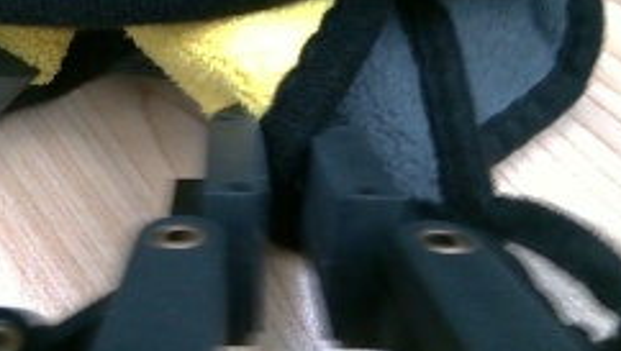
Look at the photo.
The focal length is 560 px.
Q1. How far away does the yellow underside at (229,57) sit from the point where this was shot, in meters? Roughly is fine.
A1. Looks like 0.09m.

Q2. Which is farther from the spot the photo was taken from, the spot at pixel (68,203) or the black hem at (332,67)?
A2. I think the spot at pixel (68,203).

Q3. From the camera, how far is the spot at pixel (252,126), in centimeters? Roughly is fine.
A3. It's about 9cm away.

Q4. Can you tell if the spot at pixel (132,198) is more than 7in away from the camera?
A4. No

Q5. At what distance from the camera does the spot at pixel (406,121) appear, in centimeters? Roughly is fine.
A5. The camera is 11cm from the spot at pixel (406,121).

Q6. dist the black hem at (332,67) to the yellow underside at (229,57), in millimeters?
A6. 18mm or so.

